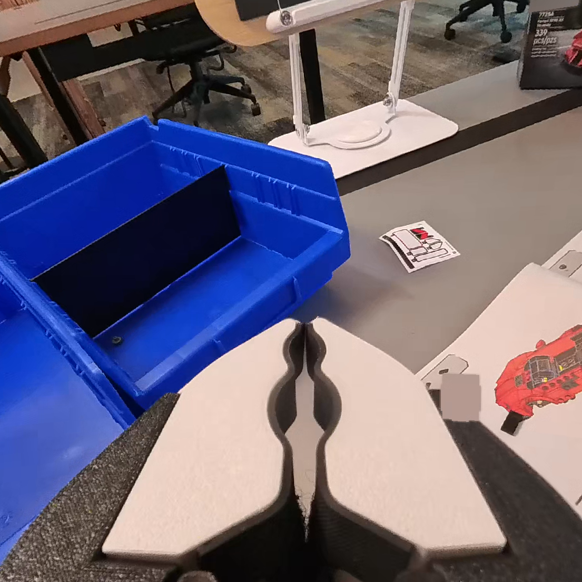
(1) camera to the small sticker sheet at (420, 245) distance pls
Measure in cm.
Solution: ~41.3 cm
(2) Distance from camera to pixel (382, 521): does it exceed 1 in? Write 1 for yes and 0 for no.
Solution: 1
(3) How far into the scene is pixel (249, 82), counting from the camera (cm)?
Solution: ~324.1 cm
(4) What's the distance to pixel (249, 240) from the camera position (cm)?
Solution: ~46.3 cm
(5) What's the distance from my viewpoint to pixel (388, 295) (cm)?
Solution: ~37.2 cm
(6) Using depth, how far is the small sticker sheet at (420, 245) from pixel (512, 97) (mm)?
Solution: ~362 mm
